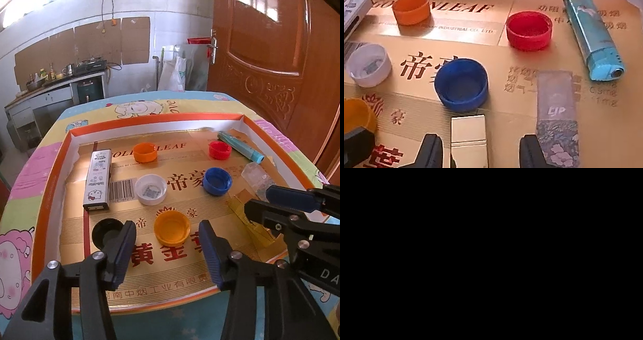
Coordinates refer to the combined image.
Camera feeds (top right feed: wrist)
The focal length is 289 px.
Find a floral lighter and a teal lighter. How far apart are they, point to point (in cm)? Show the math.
Floral lighter: at (556, 122), depth: about 13.1 cm
Teal lighter: at (592, 38), depth: about 16.9 cm
Difference across the image: about 5.5 cm
Depth difference = 16.9 - 13.1 = 3.8 cm
Distance = sqrt(difference across the image^2 + depth difference^2) = sqrt(5.5^2 + 3.8^2) = 6.7 cm
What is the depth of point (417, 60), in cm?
19.3
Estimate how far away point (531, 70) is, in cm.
17.6
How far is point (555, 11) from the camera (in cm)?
21.1
